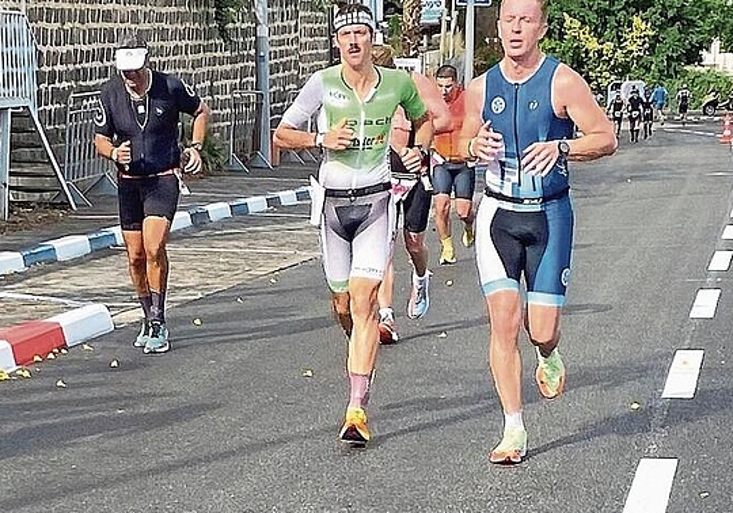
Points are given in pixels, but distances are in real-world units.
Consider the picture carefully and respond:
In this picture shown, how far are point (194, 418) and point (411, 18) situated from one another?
25661mm

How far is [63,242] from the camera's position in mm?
14727

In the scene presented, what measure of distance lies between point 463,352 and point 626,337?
3.63ft

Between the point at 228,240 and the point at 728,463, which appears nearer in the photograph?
the point at 728,463

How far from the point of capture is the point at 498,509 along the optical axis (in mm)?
6023

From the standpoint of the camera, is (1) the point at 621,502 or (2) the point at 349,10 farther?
(2) the point at 349,10

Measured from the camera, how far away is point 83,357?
9575 mm

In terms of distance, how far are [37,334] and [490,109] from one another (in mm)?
4027

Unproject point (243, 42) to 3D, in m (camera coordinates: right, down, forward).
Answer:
(-2.12, -3.69, 28.15)

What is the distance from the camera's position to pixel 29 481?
258 inches

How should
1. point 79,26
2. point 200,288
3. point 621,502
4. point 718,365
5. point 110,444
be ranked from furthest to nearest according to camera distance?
1. point 79,26
2. point 200,288
3. point 718,365
4. point 110,444
5. point 621,502

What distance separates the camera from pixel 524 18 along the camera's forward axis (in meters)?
6.58

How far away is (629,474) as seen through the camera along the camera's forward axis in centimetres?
656

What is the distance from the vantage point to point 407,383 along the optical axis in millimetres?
8603

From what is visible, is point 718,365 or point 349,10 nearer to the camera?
point 349,10

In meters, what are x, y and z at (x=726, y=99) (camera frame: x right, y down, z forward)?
(15.26, -6.64, 69.40)

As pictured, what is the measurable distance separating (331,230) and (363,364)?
0.68 m

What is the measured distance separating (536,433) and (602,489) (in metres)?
1.01

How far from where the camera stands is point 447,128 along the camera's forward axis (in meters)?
7.84

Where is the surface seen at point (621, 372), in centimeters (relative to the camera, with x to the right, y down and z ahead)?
(137, 63, 882)

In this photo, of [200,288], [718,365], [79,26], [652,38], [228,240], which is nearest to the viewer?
[718,365]

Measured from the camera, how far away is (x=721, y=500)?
613cm

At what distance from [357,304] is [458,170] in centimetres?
646
